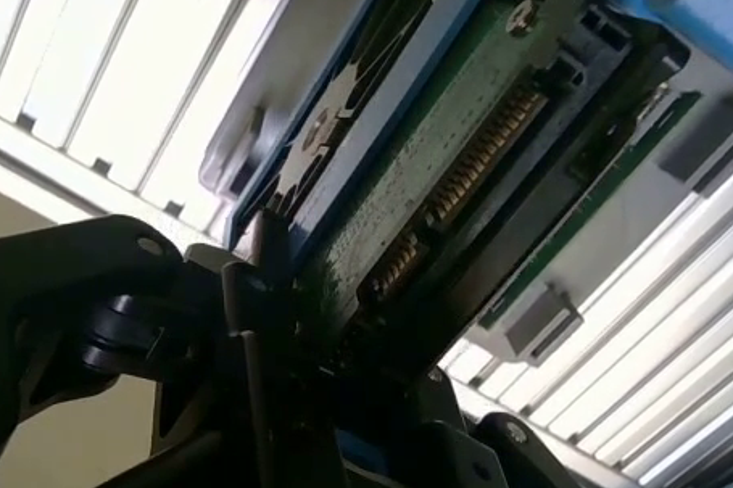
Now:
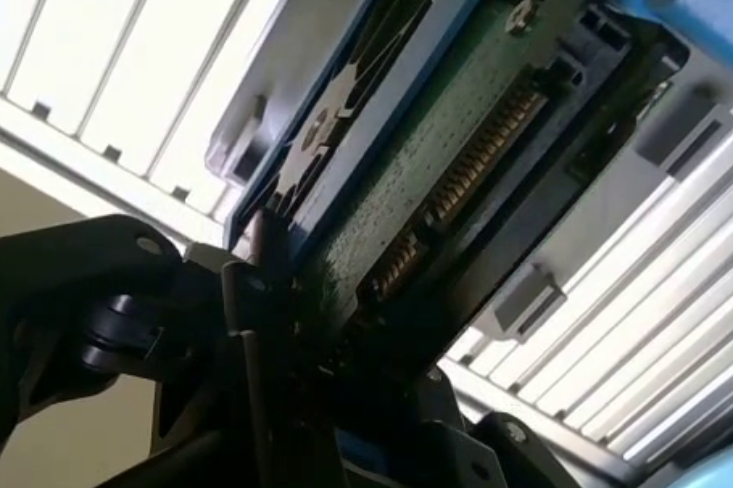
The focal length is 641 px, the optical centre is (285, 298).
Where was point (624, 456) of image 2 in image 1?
[639, 481]
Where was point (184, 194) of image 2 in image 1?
[177, 209]
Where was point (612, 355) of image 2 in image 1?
[629, 377]
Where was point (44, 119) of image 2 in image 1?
[28, 132]
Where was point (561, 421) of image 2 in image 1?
[574, 445]
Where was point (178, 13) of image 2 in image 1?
[169, 19]
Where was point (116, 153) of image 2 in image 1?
[106, 166]
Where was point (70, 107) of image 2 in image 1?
[55, 119]
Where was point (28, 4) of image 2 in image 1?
[9, 9]
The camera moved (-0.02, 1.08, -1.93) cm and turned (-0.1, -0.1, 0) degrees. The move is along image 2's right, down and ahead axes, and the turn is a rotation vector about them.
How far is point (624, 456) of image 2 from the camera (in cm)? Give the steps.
In image 1: (639, 481)
Lens distortion: small
Corrected for the turn = (639, 481) rotated by (0.1, 0.1, 0) degrees = (640, 480)
Disparity in y = 480 - 456 = 24 px
Pixels from centre = 480 - 298 = 182 px
Depth = (focal length * move down - pixels from centre * move ahead) / disparity = (641 * 1.08 - 182 * (-1.93)) / 24 = (692.28 - (-351.26)) / 24 = 1043.54 / 24 = 43.5 cm
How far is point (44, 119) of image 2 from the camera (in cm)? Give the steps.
In image 1: (28, 132)
Lens distortion: small
Corrected for the turn = (28, 132) rotated by (0.1, 0.1, 0) degrees = (29, 131)
Disparity in x = 29 - 44 = -15 px
Pixels from centre = 29 - 285 = -256 px
Depth = (focal length * move right - pixels from centre * move ahead) / disparity = (641 * (-0.02) - (-256) * (-1.93)) / (-15) = (-12.82 - 494.08) / (-15) = -506.9 / (-15) = 33.8 cm
